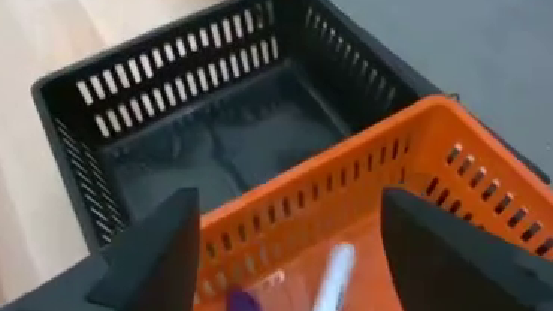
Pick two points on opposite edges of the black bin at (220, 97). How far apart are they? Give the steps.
Actual span ~ 15.6 cm
Opposite edges: (60, 171), (373, 40)
Span in pixels = sqrt((373 - 60)**2 + (171 - 40)**2) = 339 px
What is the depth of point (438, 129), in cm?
21.2
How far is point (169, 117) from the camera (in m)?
0.280
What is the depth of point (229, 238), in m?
0.192
